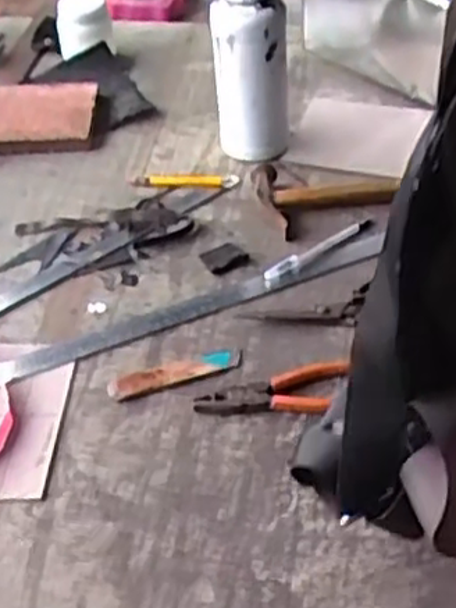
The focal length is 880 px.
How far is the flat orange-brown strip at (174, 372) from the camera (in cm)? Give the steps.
Edge pixels: (108, 393), (240, 354)
Actual size ≈ 13.2 cm
Size in the image = √((240 - 108)² + (393 - 354)²) = 138 px
Distance from the camera = focal length × actual size / size in the image = 880 × 13.2 / 138 = 84.2 cm
